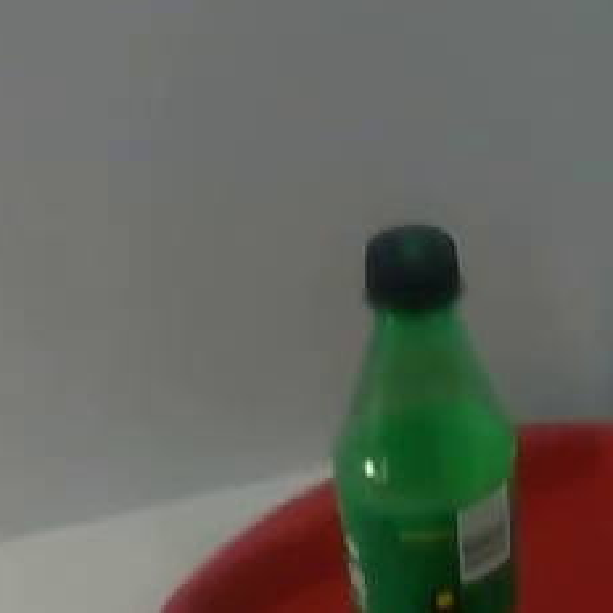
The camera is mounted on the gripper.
Question: Which of the black cap seen at (408, 260) or the bottle seen at (426, 450) would need the larger backdrop to be photographed in full?
A. the black cap
B. the bottle
Answer: B. the bottle

Question: Viewing this photo on a small screen that starts at the top and scrolls down, which of the bottle seen at (426, 450) or the black cap seen at (408, 260) comes into view last?
A. the bottle
B. the black cap
Answer: A. the bottle

Question: For the sentence 'the black cap seen at (408, 260) is ___ than the bottle seen at (426, 450)', which word would give a wrong statement, bigger or smaller?
A. bigger
B. smaller
Answer: A. bigger

